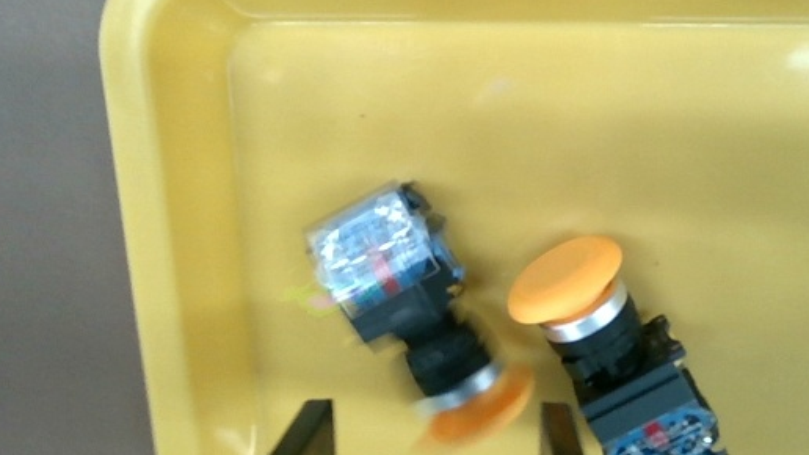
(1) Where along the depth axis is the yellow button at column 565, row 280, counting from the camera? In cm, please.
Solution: 18.1 centimetres
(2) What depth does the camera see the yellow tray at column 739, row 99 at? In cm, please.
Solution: 18.8 centimetres
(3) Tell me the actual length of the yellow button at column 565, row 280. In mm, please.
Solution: 38 millimetres
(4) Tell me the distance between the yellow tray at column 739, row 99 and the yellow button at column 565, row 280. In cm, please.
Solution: 7.8 centimetres
